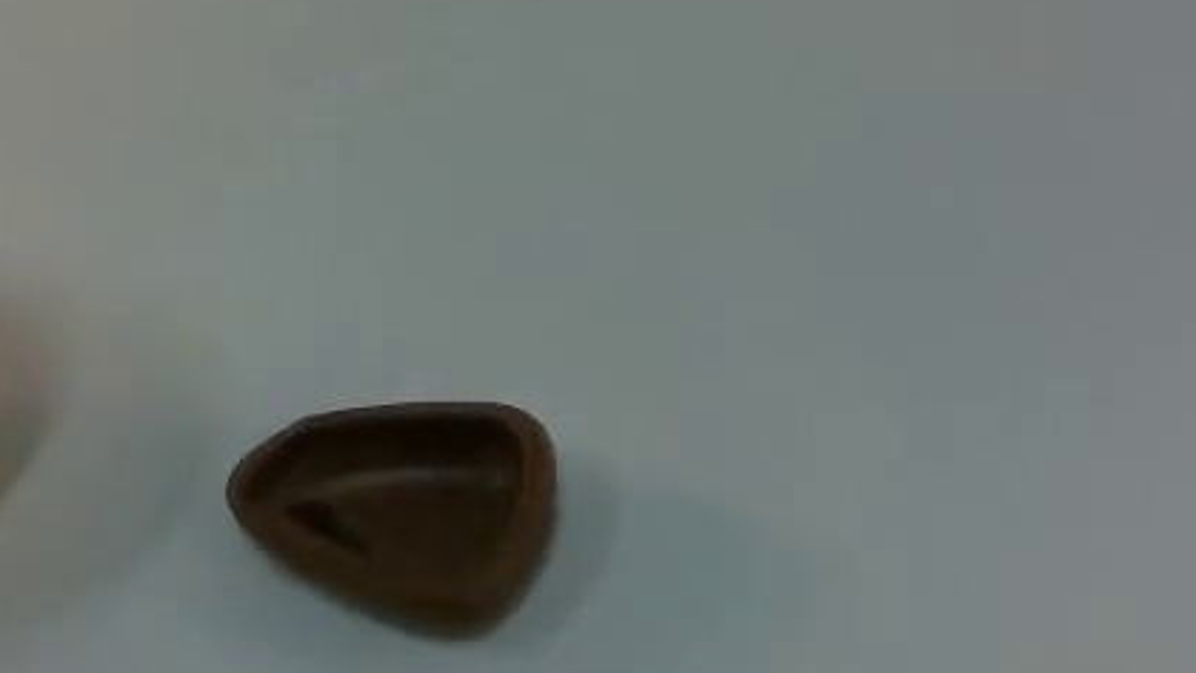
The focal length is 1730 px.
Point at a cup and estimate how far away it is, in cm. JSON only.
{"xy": [398, 511], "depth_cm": 49.7}
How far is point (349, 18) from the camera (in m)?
0.678
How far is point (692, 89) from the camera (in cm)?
62.9
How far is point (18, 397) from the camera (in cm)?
55.6
